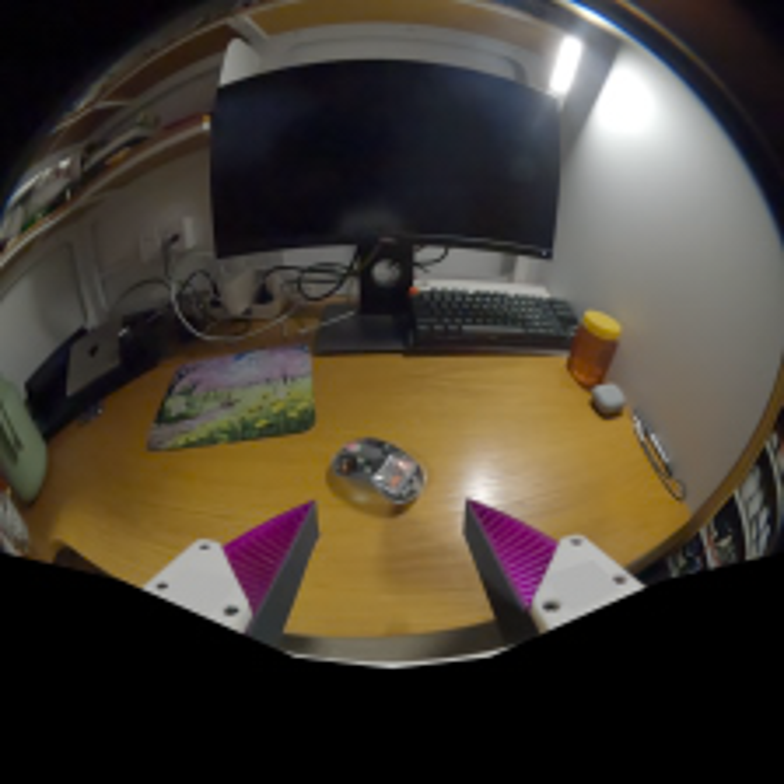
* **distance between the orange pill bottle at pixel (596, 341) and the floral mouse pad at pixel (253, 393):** 54.9 cm.
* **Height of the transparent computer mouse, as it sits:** 3.2 cm.
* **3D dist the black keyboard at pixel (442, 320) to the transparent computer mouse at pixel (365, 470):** 30.2 cm.
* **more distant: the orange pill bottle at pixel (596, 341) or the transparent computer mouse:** The orange pill bottle.
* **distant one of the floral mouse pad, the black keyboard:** The black keyboard.
